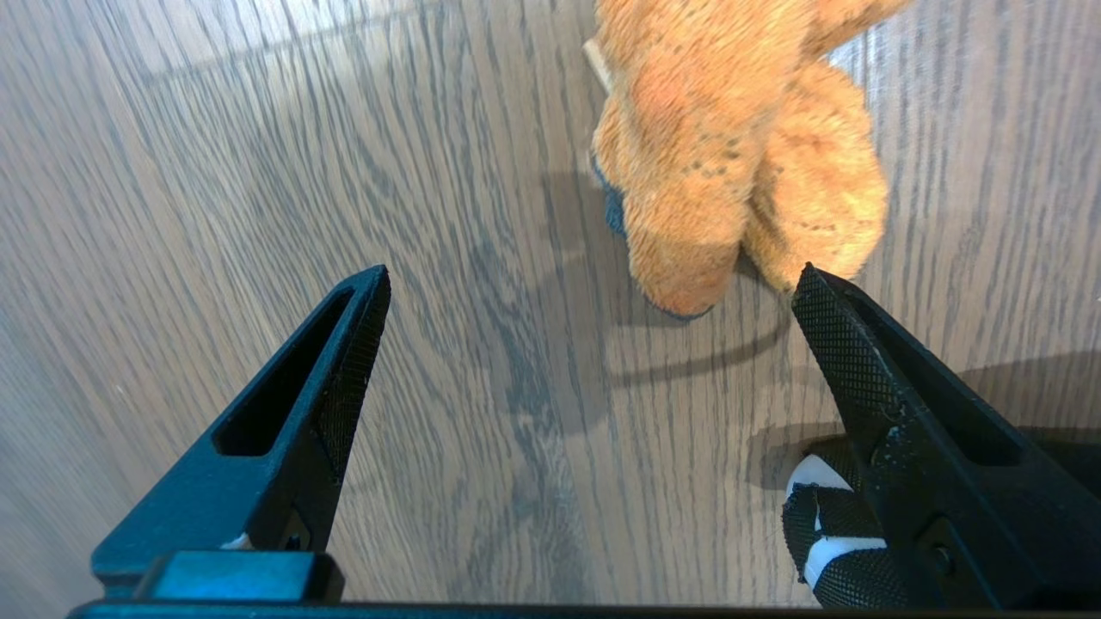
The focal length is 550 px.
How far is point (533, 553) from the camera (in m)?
0.280
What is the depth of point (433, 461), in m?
0.264
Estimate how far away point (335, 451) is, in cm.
8.9
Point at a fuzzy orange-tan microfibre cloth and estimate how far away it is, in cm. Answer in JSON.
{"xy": [735, 162], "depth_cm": 13.2}
